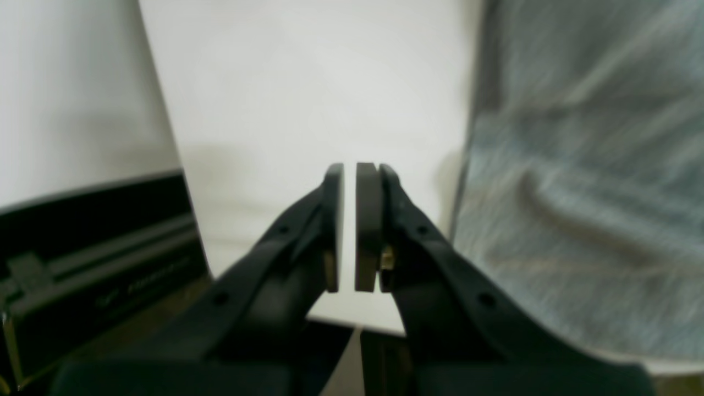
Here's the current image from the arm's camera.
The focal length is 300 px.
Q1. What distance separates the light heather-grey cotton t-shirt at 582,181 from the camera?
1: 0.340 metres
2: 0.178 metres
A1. 2

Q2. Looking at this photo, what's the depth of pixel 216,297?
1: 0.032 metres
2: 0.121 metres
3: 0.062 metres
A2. 3

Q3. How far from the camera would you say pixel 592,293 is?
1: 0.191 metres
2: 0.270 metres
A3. 1

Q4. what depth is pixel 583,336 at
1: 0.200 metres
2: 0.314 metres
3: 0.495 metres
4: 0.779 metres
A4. 1

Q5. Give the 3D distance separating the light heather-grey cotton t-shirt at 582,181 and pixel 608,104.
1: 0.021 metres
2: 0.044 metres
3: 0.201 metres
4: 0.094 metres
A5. 2

